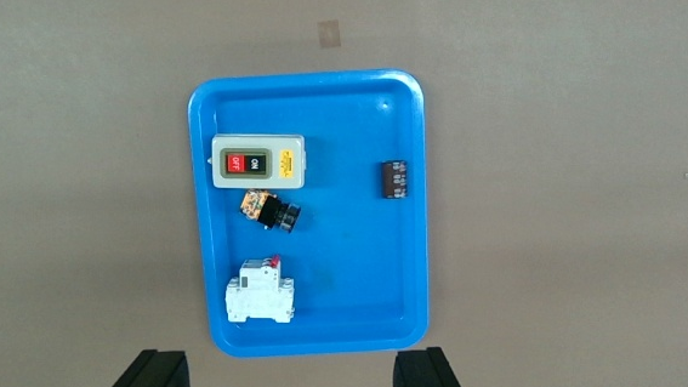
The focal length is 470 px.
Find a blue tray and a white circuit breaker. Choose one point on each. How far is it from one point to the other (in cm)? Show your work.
Blue tray: pixel (354, 252), depth ≈ 58.1 cm
White circuit breaker: pixel (260, 294), depth ≈ 55.2 cm
Difference in the image plane ≈ 12.2 cm
Depth difference = 58.1 − 55.2 = 2.9 cm
Total distance = √(difference in the image plane² + depth difference²) = √(12.2² + 2.9²) = 12.5 cm
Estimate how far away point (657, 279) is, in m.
0.589
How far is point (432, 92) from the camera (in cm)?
54.9
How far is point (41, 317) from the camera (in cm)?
59.4
